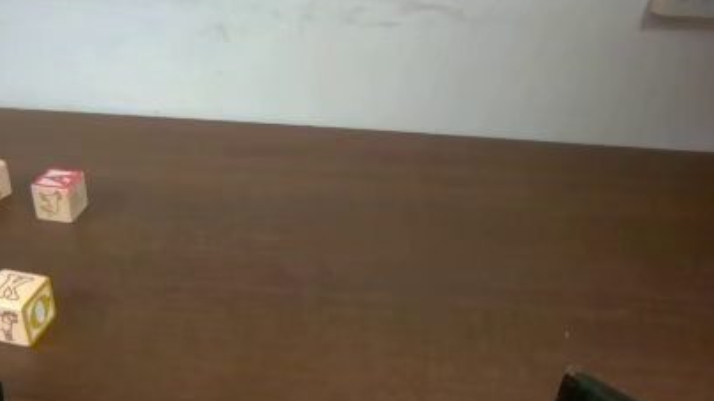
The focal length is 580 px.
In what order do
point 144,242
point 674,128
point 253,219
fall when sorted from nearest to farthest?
point 144,242 < point 253,219 < point 674,128

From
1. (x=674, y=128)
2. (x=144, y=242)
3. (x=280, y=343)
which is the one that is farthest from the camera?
(x=674, y=128)

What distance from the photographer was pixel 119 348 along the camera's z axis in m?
0.318

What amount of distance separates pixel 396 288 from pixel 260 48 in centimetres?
31.2

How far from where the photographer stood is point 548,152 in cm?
64.2

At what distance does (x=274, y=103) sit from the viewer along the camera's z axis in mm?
619

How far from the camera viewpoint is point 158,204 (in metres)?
0.458

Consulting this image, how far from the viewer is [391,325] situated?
37.0 cm

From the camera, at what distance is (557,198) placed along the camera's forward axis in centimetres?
55.3

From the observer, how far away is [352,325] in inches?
14.38

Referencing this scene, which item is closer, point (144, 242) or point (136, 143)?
point (144, 242)

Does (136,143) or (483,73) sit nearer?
(136,143)

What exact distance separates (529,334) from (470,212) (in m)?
0.149

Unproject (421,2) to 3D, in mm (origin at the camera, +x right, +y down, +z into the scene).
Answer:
(62, -197, 582)

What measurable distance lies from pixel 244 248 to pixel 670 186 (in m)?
0.429

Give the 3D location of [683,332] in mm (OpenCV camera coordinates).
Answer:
(207, 85, 403)

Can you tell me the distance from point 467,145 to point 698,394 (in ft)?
1.092

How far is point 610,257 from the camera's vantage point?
0.475m

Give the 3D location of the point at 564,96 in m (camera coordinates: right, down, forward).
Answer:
(0.218, -0.112, 0.647)

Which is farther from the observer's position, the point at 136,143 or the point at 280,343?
the point at 136,143

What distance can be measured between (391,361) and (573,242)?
21.7 centimetres

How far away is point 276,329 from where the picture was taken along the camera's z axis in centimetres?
35.2

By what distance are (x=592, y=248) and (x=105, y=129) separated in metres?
0.467
